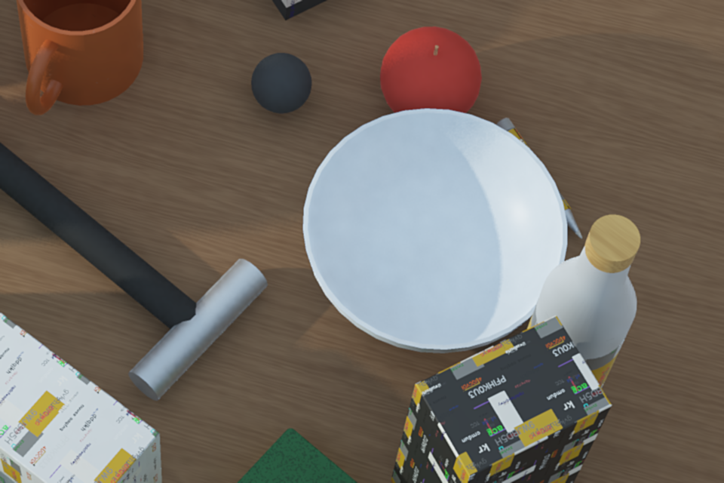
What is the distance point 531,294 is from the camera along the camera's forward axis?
4.831ft

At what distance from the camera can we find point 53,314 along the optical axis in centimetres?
147.5

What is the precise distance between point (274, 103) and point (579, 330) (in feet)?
1.016

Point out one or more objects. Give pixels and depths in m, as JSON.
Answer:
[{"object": "box", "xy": [505, 415], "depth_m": 1.273}, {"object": "ball", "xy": [281, 83], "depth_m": 1.515}]

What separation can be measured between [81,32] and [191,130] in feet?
0.409

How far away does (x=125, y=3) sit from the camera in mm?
1548

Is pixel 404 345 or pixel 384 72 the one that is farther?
pixel 384 72

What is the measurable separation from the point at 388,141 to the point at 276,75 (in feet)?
0.298

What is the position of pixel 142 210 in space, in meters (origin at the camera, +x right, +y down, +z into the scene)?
(-0.153, -0.022, 1.512)

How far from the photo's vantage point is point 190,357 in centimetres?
144.7

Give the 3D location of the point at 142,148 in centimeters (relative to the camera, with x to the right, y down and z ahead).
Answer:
(-15.4, -6.5, 153.2)

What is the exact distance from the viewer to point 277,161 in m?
1.534

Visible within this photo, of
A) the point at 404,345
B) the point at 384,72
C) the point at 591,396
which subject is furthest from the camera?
the point at 384,72

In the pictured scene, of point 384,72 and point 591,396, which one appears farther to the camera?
point 384,72

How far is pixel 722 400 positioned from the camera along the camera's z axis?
148.2 centimetres

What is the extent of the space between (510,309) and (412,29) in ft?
0.780

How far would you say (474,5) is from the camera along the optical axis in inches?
62.95

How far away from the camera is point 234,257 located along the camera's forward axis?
1.501 metres
